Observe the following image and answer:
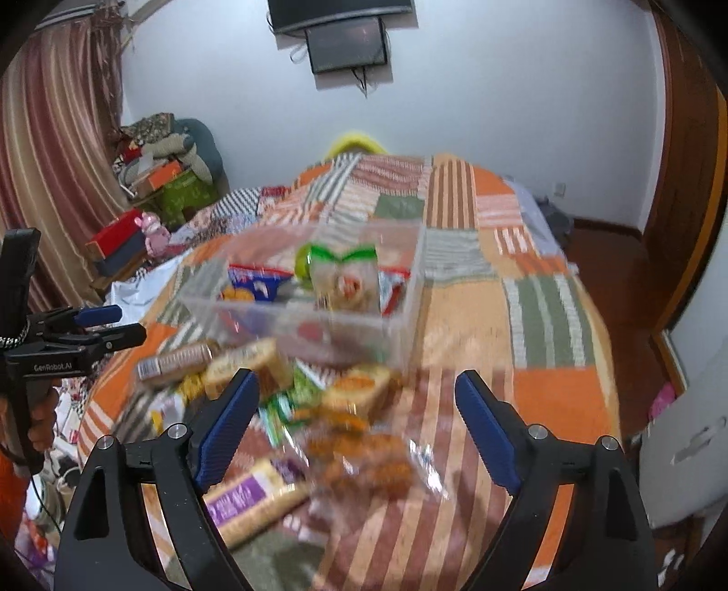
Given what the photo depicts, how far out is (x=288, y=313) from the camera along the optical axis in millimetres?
225

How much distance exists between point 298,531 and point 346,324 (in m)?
0.162

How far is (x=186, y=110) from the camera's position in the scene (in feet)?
4.237

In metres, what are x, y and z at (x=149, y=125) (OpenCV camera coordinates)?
(-1.426, -1.222, 1.246)

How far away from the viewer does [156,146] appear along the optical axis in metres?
1.252

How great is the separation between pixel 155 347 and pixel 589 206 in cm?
222.4

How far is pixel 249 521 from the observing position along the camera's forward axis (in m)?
0.135

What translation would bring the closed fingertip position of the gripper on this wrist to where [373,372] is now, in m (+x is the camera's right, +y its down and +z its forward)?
(0.013, 0.020, 0.093)

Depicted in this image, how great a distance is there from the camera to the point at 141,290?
27.40 inches

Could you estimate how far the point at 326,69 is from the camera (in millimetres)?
1060

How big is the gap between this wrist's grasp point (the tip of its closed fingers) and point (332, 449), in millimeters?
67

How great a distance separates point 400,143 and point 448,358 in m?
1.467

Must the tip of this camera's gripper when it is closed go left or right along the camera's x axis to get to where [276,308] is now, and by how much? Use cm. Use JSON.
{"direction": "left", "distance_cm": 6.8}

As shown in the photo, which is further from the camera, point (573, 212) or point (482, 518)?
point (573, 212)

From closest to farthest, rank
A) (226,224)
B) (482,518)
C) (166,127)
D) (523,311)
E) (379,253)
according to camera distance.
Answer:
(482,518) → (523,311) → (379,253) → (226,224) → (166,127)

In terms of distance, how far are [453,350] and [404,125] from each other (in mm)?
1453

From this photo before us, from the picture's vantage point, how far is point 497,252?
457 mm

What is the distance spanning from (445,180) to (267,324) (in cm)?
59.5

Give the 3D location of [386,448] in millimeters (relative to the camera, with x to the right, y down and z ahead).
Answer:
(19, 92, 160)

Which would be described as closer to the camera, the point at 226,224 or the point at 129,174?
the point at 226,224

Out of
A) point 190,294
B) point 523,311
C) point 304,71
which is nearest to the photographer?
point 523,311

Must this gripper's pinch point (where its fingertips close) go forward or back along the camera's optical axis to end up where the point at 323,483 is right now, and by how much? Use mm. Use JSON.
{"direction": "forward", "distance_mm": 24}

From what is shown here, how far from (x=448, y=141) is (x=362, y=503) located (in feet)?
5.323

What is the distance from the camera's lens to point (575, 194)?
51.25 inches

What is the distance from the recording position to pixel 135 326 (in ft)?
0.560

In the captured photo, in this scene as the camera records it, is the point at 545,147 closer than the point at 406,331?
No

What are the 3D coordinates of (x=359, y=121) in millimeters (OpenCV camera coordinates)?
(18, -989, 1315)
